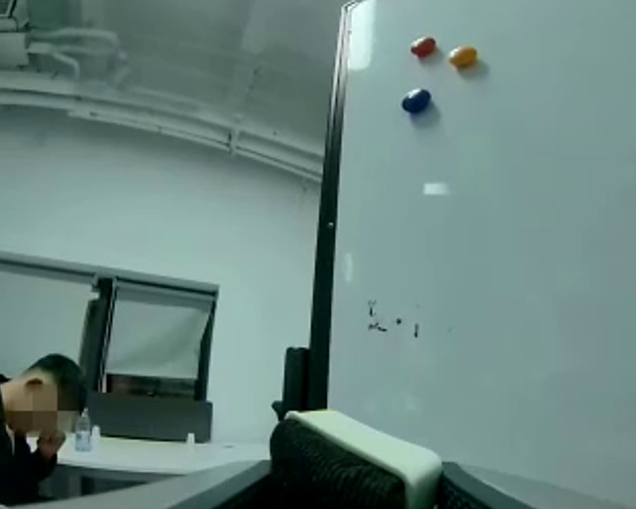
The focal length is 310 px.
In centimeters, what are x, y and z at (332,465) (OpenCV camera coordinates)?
(0.3, 6.3, 8.0)

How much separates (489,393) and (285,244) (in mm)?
2212

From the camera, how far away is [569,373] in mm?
134

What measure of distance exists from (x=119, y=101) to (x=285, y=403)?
2.446 metres

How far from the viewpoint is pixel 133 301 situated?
2.002m

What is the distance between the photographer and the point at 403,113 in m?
0.300

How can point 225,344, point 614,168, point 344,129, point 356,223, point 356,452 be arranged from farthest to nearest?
1. point 225,344
2. point 344,129
3. point 356,223
4. point 614,168
5. point 356,452

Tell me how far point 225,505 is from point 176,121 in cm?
245.9

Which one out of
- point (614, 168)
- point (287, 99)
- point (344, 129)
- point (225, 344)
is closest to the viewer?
point (614, 168)

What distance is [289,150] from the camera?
2.314m

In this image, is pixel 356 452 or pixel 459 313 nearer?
pixel 356 452

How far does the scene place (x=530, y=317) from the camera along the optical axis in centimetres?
16.2

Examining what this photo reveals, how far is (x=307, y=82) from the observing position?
2453mm

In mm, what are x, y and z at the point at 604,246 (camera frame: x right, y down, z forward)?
(178, -14, 149)

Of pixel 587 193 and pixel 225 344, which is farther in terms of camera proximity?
pixel 225 344

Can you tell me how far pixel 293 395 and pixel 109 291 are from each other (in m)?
2.219

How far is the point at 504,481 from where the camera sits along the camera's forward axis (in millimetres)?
67

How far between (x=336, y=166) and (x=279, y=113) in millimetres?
2303

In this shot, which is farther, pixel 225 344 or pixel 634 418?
pixel 225 344

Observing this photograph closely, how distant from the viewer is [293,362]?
24.9 centimetres

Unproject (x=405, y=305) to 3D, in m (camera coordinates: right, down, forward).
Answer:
(0.065, 0.037, 0.219)

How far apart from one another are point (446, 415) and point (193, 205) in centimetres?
228.1

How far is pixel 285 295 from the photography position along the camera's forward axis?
2.213 metres
